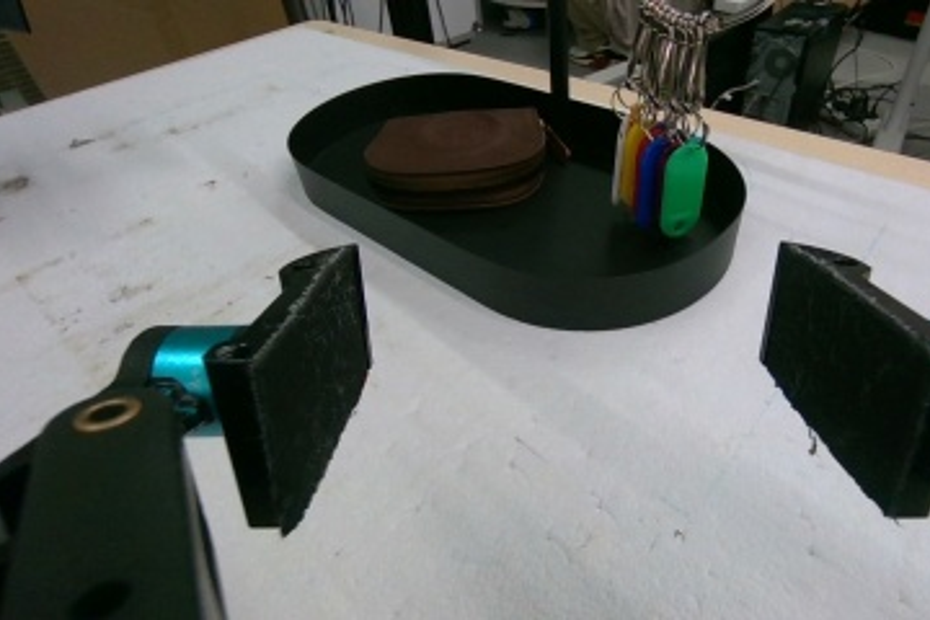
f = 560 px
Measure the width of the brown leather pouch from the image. 104 mm.
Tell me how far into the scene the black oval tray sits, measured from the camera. 287 mm.
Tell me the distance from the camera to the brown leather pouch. 318 mm.
